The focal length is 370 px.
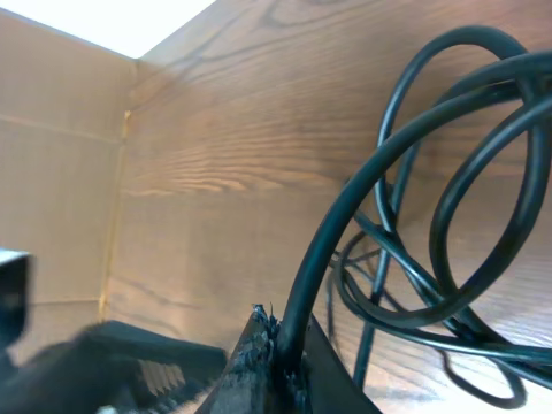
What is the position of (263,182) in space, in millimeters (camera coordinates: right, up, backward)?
(-16, 33, -495)

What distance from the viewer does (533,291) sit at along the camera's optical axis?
10.32 inches

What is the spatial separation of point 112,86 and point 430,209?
0.83 meters

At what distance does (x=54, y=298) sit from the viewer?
2.669ft

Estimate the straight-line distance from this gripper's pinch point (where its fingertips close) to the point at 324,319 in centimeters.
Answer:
31.5

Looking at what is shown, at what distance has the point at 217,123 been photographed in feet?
1.96

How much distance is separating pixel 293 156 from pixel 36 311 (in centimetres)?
69.2

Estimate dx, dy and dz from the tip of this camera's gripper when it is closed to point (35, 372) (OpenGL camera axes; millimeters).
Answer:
(-113, -44, -79)

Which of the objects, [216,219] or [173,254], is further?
[173,254]

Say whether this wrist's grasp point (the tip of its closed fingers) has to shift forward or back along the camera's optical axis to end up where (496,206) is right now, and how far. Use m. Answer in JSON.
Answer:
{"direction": "forward", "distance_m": 0.191}

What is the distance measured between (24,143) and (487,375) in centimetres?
88.1

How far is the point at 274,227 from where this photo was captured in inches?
18.48

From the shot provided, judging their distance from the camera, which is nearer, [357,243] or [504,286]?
[504,286]

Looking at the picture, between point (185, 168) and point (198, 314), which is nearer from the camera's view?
point (198, 314)

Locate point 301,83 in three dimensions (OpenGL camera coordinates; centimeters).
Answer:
(3.2, 15.4, -46.4)

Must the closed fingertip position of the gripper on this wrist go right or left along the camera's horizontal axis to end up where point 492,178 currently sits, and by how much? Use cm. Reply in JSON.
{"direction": "right", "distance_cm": 17.0}

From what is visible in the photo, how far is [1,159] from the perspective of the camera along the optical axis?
74.3 centimetres

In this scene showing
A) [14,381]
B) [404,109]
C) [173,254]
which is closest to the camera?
[14,381]

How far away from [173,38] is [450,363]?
0.76 m

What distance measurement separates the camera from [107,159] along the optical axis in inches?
34.90

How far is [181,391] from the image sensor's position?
0.20 m

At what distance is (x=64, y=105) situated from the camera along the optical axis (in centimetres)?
82.0

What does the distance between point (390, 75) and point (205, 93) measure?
36.5cm

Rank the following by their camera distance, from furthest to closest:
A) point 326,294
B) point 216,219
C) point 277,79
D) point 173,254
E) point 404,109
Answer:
point 173,254, point 216,219, point 277,79, point 326,294, point 404,109

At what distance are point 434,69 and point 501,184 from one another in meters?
0.12

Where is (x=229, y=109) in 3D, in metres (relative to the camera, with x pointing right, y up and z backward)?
(-0.072, 0.151, -0.579)

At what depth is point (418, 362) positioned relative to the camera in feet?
1.04
